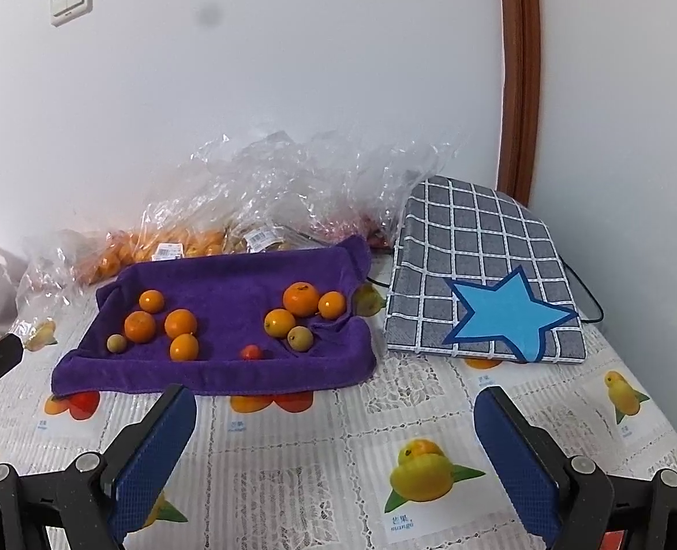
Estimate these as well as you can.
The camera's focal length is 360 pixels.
(1) Give me the depth of the point at 234,105. Answer in inches. Number only.
Solution: 21.3
(2) Give me the depth of the point at 99,130. Answer in inches. Number only.
Solution: 19.9
(3) Give me the depth of the point at 476,359. Answer in inches. Number only.
Solution: 14.0
(4) Give me the depth of the point at 496,359. Answer in inches. Number only.
Solution: 13.5
(5) Give me the depth of the point at 611,340. Answer in inches. Number only.
Solution: 17.0
(6) Give me the depth of the point at 587,290. Answer in inches. Number only.
Solution: 19.2
(7) Roughly how far is the point at 476,359 from the point at 234,105 in the actual scene (inches)? Number only.
Solution: 21.0
